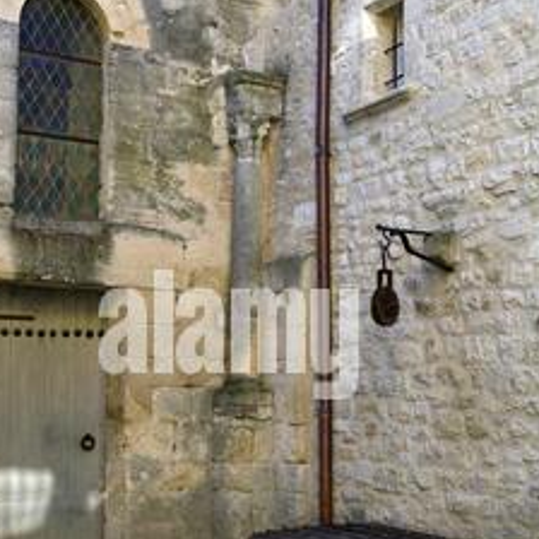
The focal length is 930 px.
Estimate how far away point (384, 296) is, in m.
5.145
